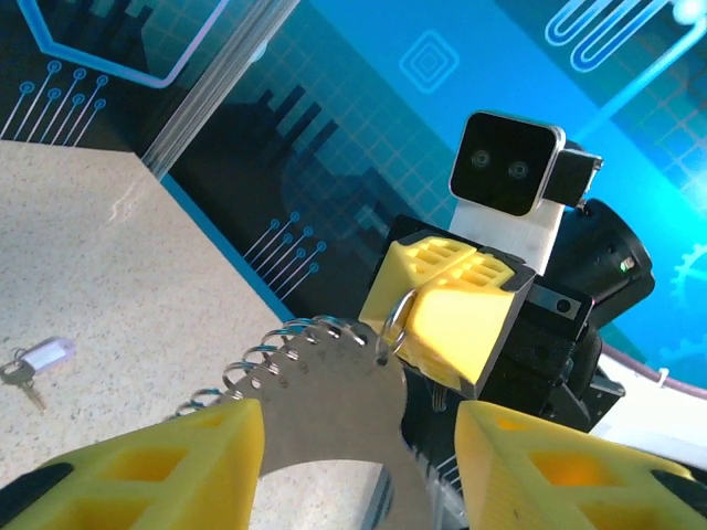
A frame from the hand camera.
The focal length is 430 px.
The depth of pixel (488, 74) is 25.9 in.
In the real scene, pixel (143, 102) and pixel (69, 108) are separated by 4.8 in, point to point.
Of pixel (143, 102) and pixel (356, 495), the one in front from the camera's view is pixel (356, 495).
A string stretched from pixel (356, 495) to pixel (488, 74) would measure 25.5 in.
